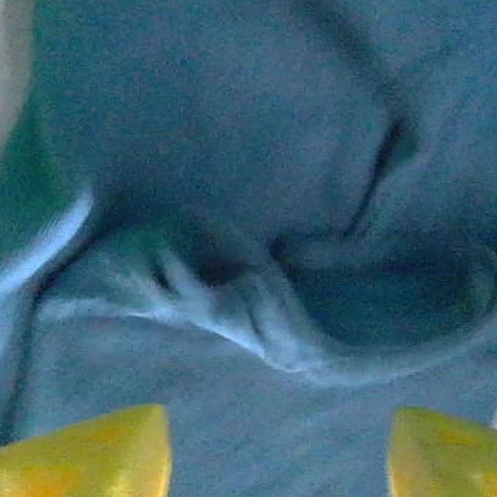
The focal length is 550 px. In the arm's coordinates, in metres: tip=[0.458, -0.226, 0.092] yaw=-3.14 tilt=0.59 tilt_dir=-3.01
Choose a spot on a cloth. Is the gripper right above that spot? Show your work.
Cloth: at (321, 124)
Spot straight below the gripper: (147, 287)
Offset right in the image ≈ 0.059 m
Offset up in the image ≈ 0.034 m
Image right, in the arm's axes = (cos(yaw), sin(yaw)) = (cos(-3.14), sin(-3.14)) = (-1.000, -0.002)
Image up, in the arm's axes = (-sin(yaw), cos(yaw)) = (0.002, -1.000)
Move = offset right × image right + offset up × image up = 0.059 × (-1.000, -0.002) + 0.034 × (0.002, -1.000) = (-0.059, -0.034) m
New position = tip + move = (0.458, -0.226) + (-0.059, -0.034) = (0.399, -0.260) m
Distance to move = √((-0.059)² + (-0.034)²) = 0.068 m
Lined up (within 0.02 m)? 0.068 ≥ 0.02, so no
